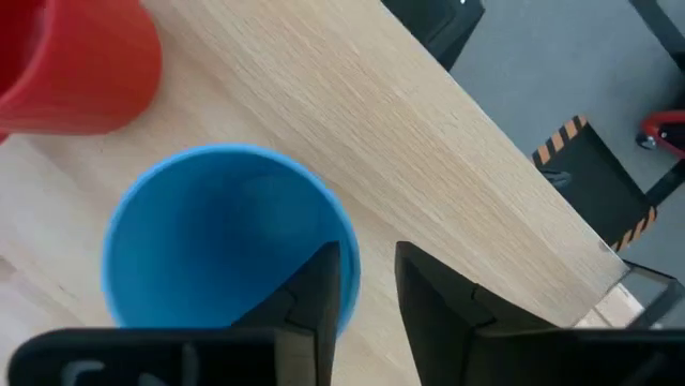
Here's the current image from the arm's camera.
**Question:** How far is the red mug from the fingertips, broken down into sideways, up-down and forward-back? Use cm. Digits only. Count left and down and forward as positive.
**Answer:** (10.3, -6.3, 3.8)

